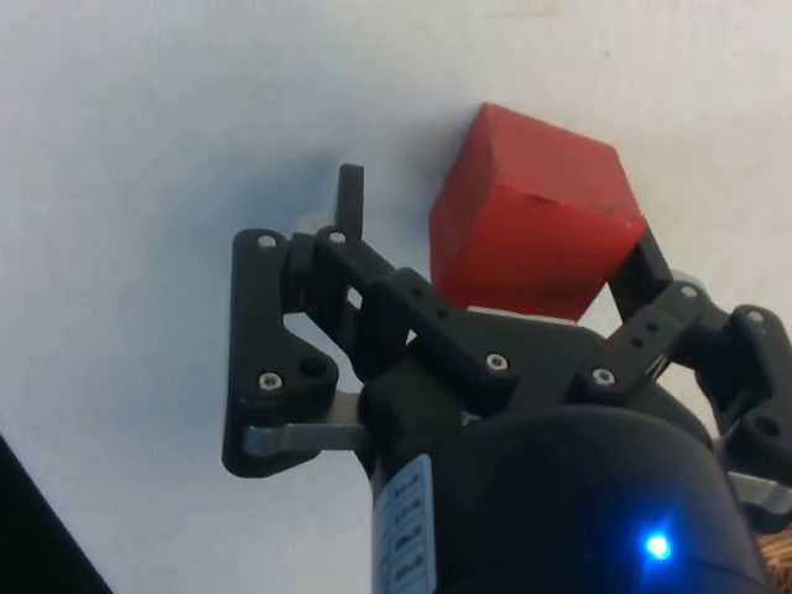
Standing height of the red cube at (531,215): 0.05 m.
